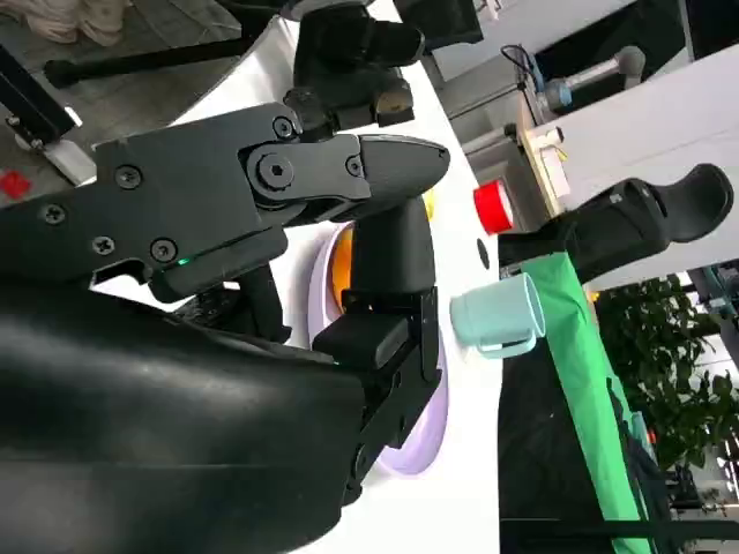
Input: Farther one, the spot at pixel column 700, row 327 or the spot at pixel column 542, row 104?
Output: spot at pixel column 700, row 327
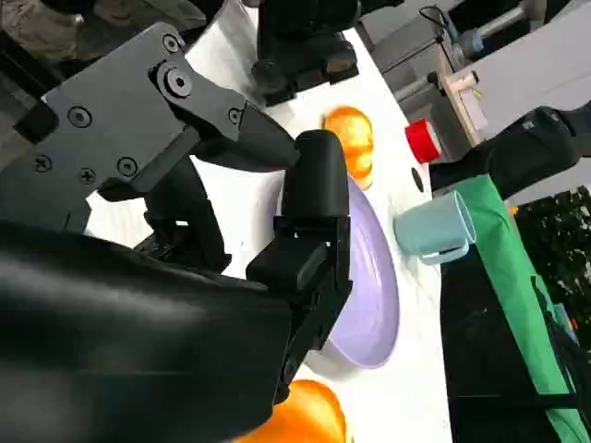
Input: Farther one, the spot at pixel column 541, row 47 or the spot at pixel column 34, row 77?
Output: spot at pixel column 541, row 47
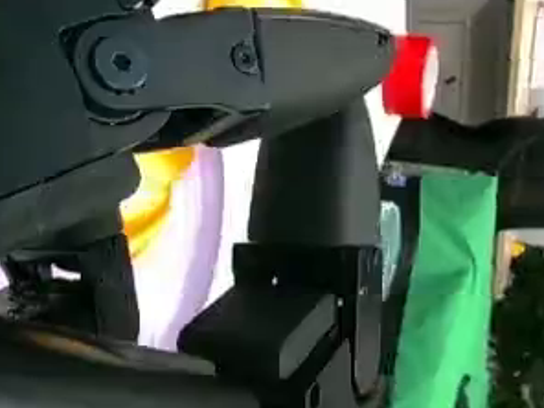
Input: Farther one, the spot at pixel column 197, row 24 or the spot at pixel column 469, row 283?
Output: spot at pixel column 469, row 283
